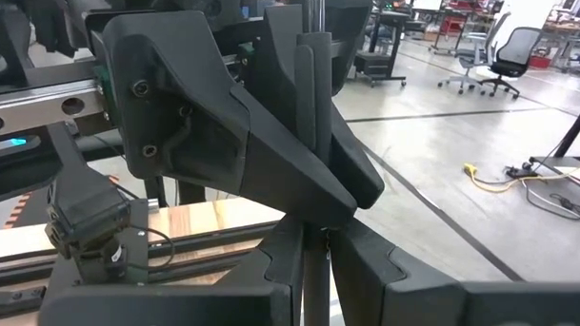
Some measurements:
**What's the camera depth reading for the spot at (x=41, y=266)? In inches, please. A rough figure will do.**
17 inches

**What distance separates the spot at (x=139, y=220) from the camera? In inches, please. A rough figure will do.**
21 inches

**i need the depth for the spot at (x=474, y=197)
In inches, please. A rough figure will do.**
94 inches

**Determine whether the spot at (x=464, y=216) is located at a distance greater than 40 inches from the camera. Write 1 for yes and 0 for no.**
1

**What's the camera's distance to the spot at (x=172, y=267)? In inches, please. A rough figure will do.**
18 inches

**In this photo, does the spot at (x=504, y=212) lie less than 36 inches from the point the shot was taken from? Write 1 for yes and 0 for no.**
0

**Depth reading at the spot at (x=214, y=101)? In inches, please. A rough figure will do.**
4 inches

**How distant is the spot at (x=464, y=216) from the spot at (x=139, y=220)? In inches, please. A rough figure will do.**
87 inches

